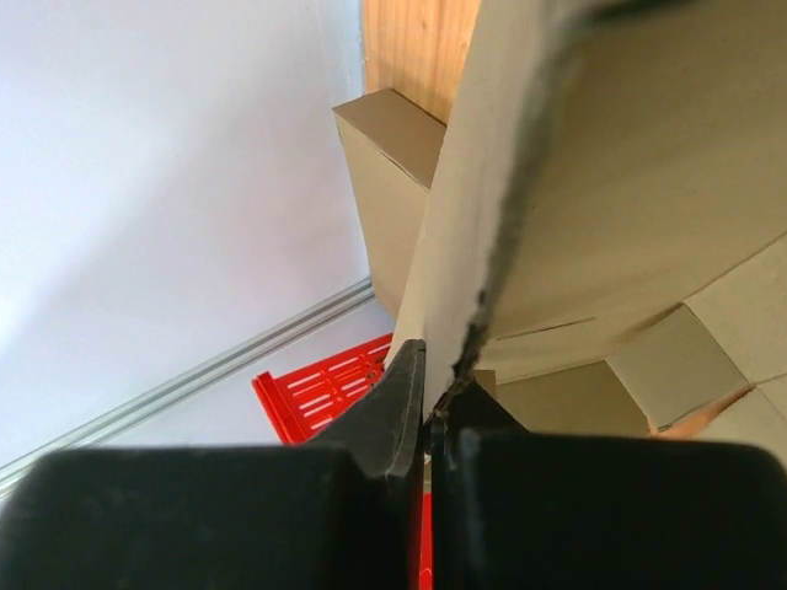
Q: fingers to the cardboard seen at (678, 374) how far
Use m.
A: 0.241
